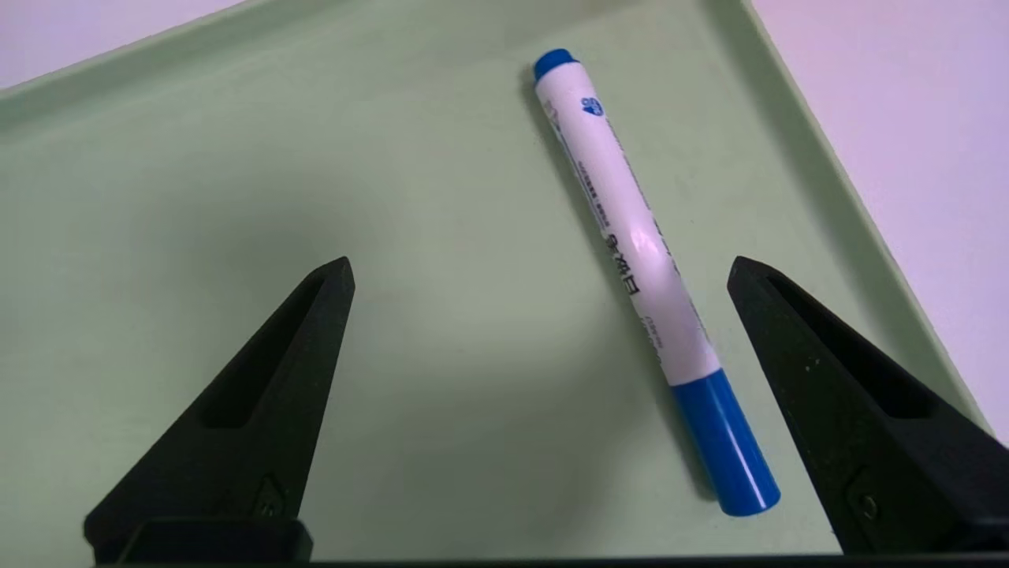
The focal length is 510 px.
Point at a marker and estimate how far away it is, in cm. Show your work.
Pixel: (631, 229)
Endpoints: (546, 54), (757, 513)
Span in the image = √((757 − 546)² + (513 − 54)²) = 505 px
Actual span ≈ 14.5 cm
Distance = focal length × actual span / span in the image = 510 × 14.5 / 505 = 14.6 cm
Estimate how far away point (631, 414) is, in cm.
15.3
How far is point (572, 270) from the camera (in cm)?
16.0
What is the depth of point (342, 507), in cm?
14.9
